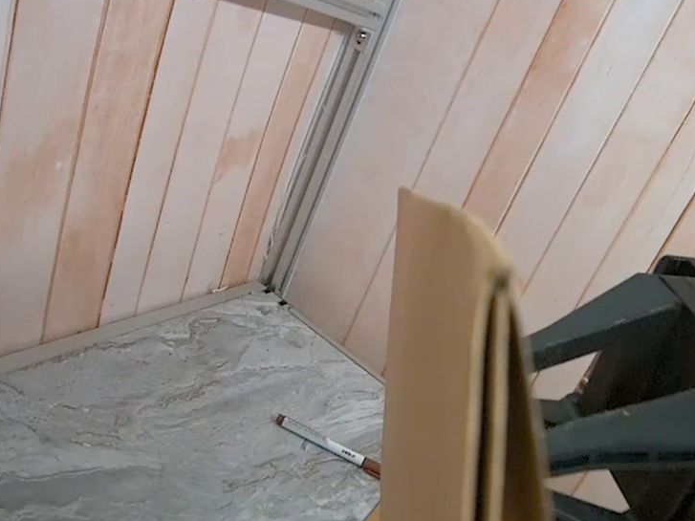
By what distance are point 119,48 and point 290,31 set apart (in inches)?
8.33

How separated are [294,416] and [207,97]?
327 mm

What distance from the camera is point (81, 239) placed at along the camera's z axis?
0.670 meters

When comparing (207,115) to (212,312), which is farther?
(212,312)

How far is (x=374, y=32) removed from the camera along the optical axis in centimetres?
82.3

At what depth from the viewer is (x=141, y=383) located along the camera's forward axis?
659 millimetres

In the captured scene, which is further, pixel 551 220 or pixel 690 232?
pixel 551 220

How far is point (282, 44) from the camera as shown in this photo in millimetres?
753

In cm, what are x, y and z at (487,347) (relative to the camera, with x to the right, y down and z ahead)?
(1.9, 1.1, 8.5)

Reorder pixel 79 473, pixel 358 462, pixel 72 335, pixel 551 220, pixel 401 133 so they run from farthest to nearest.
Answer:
1. pixel 401 133
2. pixel 551 220
3. pixel 72 335
4. pixel 358 462
5. pixel 79 473

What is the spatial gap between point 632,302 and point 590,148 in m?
0.596

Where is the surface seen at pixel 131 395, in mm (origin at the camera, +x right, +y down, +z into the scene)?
(-196, 120, 642)

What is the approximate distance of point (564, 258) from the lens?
76.6 cm

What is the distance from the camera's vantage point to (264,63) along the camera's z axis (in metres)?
0.746

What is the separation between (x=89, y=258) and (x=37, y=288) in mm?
52

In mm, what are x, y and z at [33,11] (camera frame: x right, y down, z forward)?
(-228, -173, 532)

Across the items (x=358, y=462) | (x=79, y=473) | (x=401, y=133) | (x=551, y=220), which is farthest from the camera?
(x=401, y=133)

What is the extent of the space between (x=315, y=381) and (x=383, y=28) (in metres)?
0.428

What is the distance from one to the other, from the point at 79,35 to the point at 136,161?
5.22 inches

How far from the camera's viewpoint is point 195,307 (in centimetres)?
81.4

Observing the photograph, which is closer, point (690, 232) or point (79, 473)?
point (79, 473)

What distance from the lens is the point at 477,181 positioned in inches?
31.83

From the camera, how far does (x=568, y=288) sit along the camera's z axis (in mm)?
769
